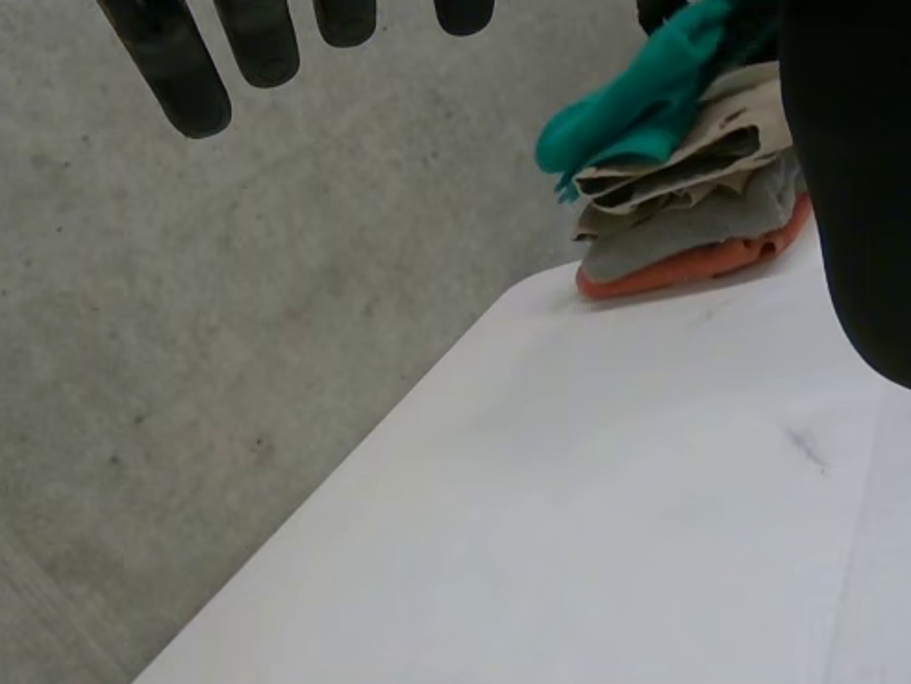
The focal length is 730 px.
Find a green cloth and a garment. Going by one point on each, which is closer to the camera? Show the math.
Green cloth: at (637, 119), depth ≈ 61.1 cm
Garment: at (741, 128), depth ≈ 55.2 cm
Comparison: 55.2 < 61.1
Answer: garment
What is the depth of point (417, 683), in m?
0.400
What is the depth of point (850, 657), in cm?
28.5
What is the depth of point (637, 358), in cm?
60.1
